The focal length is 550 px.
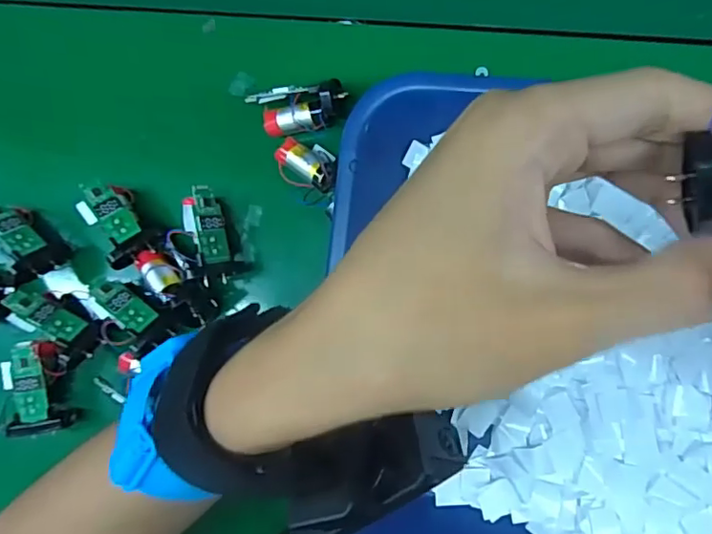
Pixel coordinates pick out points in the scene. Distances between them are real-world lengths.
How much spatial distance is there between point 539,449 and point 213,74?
66.1cm

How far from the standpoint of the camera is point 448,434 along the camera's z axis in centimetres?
20.5

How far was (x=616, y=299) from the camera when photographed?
0.121m

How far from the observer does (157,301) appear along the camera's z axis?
1.107 feet

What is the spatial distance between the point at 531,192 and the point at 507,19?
27.6 cm

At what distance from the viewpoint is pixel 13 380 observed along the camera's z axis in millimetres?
345

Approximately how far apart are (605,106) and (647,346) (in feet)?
0.566

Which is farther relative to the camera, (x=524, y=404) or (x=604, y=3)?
(x=604, y=3)

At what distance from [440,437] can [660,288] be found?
10.8 cm

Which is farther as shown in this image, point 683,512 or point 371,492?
point 683,512

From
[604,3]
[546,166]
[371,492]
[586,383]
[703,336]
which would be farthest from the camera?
[604,3]

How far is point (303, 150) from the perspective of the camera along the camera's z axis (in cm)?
31.3

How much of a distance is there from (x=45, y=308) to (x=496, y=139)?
305 millimetres

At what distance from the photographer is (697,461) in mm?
245

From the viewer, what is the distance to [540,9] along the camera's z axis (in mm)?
341

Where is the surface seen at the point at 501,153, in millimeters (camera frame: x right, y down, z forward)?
(34, -27, 122)

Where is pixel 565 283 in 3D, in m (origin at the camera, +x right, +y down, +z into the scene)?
(0.050, 0.004, 0.123)

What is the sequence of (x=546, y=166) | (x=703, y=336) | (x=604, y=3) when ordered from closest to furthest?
(x=546, y=166)
(x=703, y=336)
(x=604, y=3)

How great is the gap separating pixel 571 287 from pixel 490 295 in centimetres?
1.9

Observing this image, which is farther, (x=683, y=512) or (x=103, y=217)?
(x=103, y=217)

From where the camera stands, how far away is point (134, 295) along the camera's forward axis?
340mm

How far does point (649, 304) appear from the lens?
119 mm

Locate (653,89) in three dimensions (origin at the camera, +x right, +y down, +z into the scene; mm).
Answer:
(74, -44, 124)
